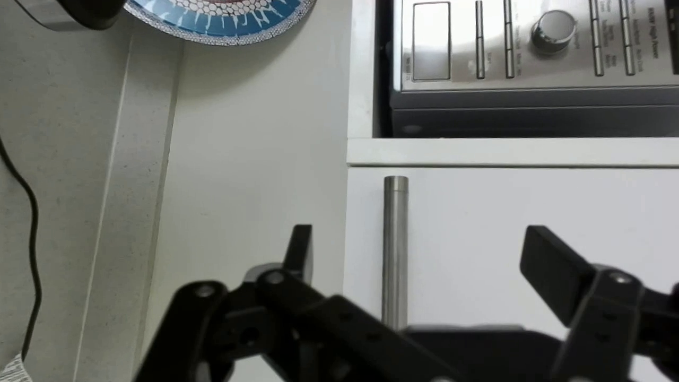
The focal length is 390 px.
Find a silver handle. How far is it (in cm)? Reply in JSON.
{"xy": [395, 249], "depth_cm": 23.9}
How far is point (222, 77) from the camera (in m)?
0.73
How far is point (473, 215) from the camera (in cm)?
26.5
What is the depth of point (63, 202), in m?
0.61
